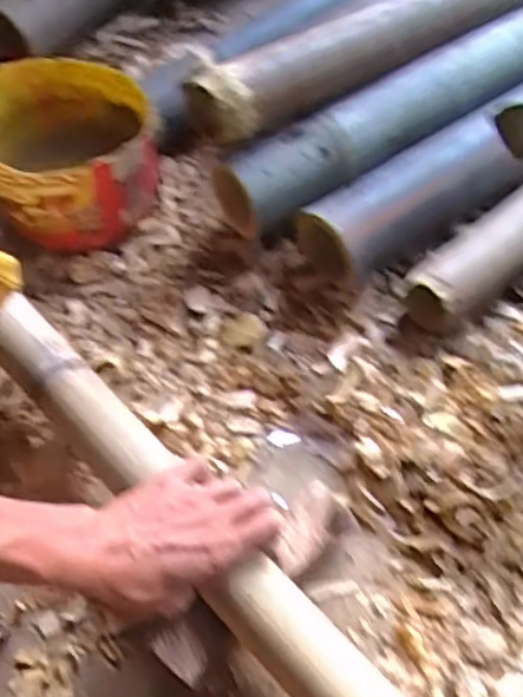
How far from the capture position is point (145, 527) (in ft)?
1.339

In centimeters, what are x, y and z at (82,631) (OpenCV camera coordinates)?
(-12.8, 20.2, 47.9)

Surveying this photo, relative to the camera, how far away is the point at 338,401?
0.536m

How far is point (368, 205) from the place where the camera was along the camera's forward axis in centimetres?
56.7

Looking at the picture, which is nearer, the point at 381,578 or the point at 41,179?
the point at 381,578

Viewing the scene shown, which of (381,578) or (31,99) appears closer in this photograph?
(381,578)

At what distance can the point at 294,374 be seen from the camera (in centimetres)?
55.7

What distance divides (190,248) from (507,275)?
283 mm

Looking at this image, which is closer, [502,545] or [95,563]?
[95,563]

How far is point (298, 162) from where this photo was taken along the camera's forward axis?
561 millimetres

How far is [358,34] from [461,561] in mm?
438

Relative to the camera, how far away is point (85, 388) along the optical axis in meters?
0.498

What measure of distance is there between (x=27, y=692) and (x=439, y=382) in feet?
1.230

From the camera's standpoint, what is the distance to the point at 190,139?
655 millimetres

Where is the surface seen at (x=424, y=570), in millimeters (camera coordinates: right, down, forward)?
(123, 168, 493)

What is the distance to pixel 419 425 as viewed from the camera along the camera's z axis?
0.516 meters

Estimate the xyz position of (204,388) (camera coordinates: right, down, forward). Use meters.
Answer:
(-0.047, 0.034, 0.562)

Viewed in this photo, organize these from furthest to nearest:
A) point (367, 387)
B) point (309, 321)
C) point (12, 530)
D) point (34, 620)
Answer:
point (309, 321)
point (367, 387)
point (34, 620)
point (12, 530)

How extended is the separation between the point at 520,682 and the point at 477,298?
29.3 centimetres

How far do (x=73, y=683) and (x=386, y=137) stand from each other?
49.4 cm

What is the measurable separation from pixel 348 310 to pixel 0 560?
0.342m

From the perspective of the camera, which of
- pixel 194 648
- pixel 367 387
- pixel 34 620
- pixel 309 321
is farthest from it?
pixel 309 321

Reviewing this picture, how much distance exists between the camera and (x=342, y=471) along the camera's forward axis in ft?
1.742
